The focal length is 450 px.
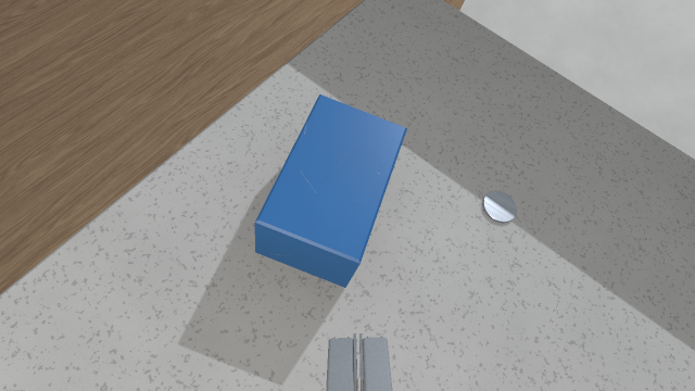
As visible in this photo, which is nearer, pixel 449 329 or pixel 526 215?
pixel 449 329

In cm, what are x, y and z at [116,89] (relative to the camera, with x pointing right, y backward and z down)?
(-63.6, -123.5, -29.2)

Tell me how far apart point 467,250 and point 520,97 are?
0.130 meters

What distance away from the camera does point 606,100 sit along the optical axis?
0.654m

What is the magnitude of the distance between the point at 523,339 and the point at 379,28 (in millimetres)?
225

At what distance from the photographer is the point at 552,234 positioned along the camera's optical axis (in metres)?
0.266

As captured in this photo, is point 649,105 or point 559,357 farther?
point 649,105

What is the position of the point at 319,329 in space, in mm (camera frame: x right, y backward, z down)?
(-13, -216, 65)

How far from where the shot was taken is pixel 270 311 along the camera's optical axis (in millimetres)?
216

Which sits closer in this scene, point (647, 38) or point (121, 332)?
point (121, 332)

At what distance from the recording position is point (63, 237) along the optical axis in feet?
3.366

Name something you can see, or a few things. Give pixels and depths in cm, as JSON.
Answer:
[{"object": "coin", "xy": [500, 206], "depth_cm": 26.6}, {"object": "block", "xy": [329, 191], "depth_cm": 20.7}]

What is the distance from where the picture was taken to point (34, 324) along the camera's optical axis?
19.6 centimetres

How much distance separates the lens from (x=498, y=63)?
327 mm

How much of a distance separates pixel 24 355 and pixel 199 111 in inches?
44.70

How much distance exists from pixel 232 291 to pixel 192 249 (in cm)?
3.0

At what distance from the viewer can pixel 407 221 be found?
253 mm

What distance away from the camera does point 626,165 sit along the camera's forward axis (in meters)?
0.302
